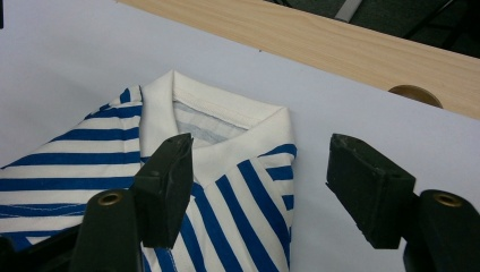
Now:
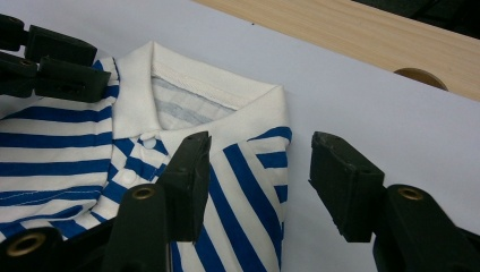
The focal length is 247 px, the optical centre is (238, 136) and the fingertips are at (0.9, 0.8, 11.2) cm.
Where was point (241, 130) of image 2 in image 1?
[252, 147]
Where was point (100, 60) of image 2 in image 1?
[128, 88]
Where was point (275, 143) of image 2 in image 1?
[282, 158]
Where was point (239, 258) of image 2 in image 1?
[253, 258]
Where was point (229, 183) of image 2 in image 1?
[243, 193]
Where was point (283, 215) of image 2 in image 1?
[290, 221]
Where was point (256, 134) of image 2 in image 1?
[265, 150]
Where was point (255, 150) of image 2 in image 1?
[265, 165]
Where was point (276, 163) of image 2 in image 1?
[283, 176]
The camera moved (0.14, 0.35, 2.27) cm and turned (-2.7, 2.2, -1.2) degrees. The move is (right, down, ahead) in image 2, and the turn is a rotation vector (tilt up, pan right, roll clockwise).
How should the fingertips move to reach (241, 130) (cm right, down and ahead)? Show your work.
Same point in image 1: (252, 147)
Lens distortion: small
Corrected for the turn = (252, 147) rotated by (2.7, -2.2, 1.2) degrees = (242, 136)
Parallax in y = 136 − 130 = 6 px, too small to triangulate
Estimated depth ≈ 15.7 cm
Right of the camera = (x − centre x) × depth / focal length = (241 − 238) × 15.7 / 247 = 0.2 cm
Down from the camera = (y − centre y) × depth / focal length = (130 − 136) × 15.7 / 247 = -0.4 cm
From the fingertips = (right, down, depth) − fingertips = (0.2, -0.4, 15.7) − (0.9, 0.8, 11.2) = (-0.7, -1.2, 4.5) cm
Between the fingers? no
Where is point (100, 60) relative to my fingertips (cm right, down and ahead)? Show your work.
Same point in image 1: (128, 88)
Lens distortion: small, but the shift is too small to rely on once the turn is undone
Estimated depth ≈ 17.8 cm
Right of the camera ≈ -10.1 cm
Down from the camera ≈ -5.5 cm
From the fingertips = (right, down, depth) − fingertips = (-10.1, -5.5, 17.8) − (0.9, 0.8, 11.2) = (-11.0, -6.3, 6.6) cm
Between the fingers? no
